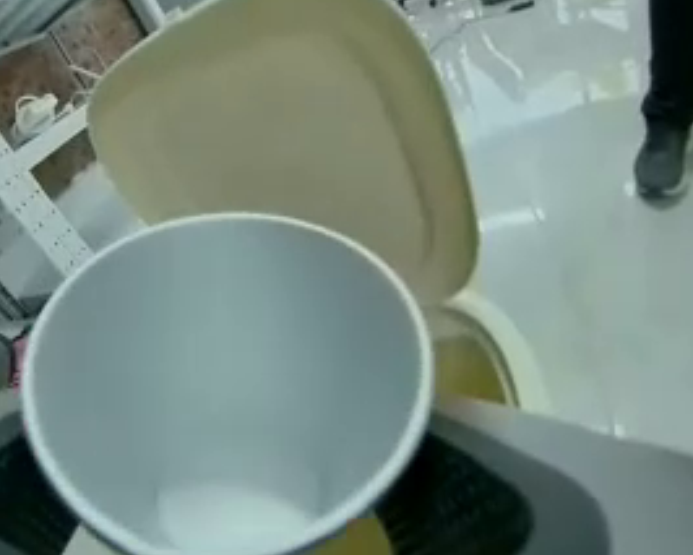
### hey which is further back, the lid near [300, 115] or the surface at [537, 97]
surface at [537, 97]

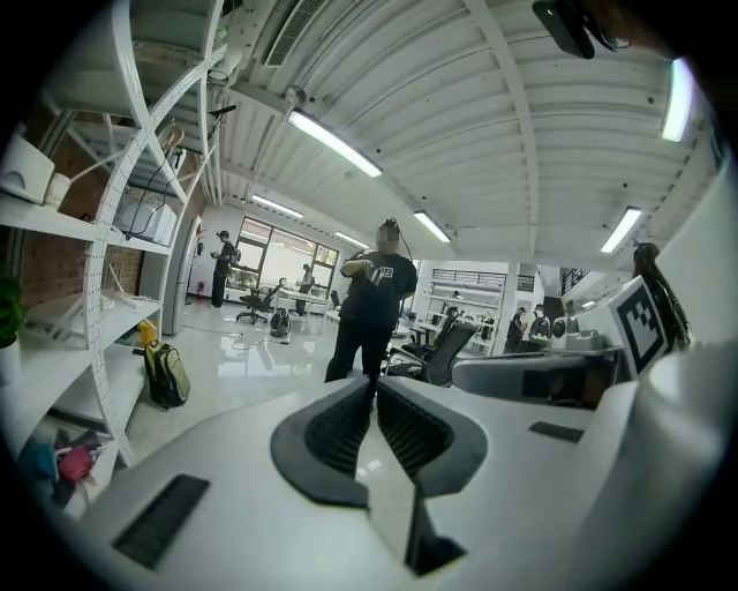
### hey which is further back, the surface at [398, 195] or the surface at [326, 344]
surface at [326, 344]

